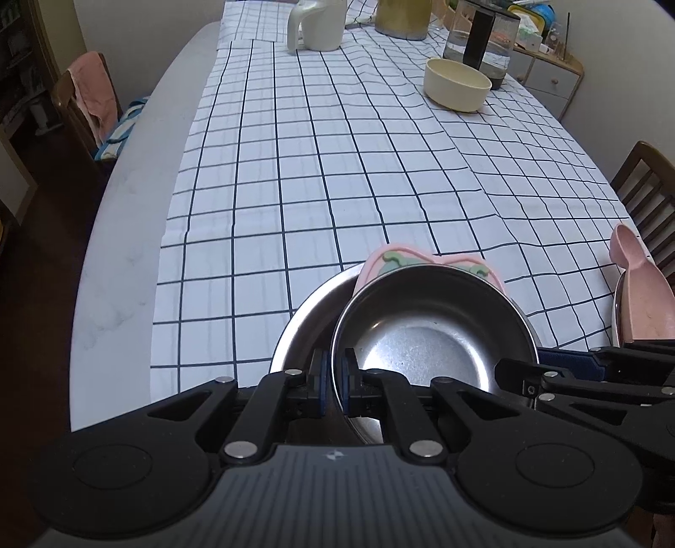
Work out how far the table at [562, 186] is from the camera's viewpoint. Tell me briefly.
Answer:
It's about 36.6cm away.
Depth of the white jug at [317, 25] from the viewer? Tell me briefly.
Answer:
47.2cm from the camera.
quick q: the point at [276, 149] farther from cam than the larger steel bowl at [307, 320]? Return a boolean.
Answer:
true
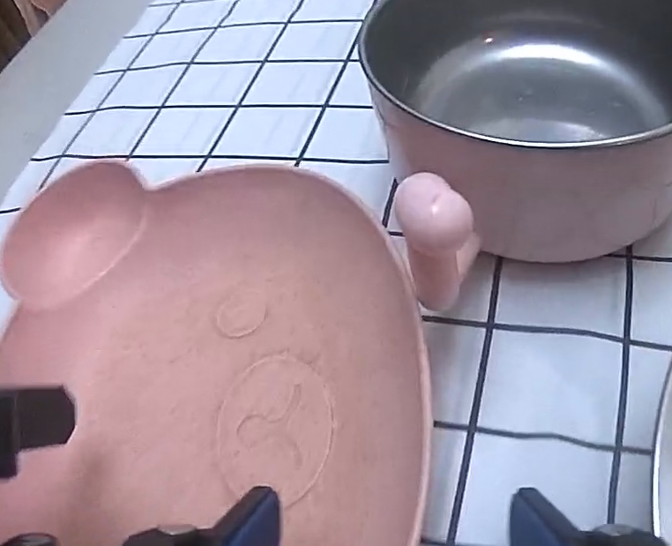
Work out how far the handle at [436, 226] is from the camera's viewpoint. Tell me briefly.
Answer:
It's about 15.9cm away.
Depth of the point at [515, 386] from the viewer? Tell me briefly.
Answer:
20.5cm from the camera.
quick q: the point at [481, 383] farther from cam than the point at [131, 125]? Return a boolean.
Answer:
false
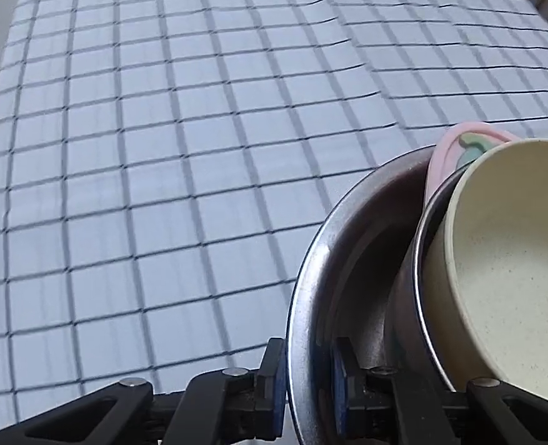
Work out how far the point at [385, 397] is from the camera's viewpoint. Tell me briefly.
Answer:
It's about 9.6cm away.
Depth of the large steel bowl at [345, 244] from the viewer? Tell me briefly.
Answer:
16.1cm from the camera.
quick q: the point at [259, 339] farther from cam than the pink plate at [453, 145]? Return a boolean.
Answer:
true
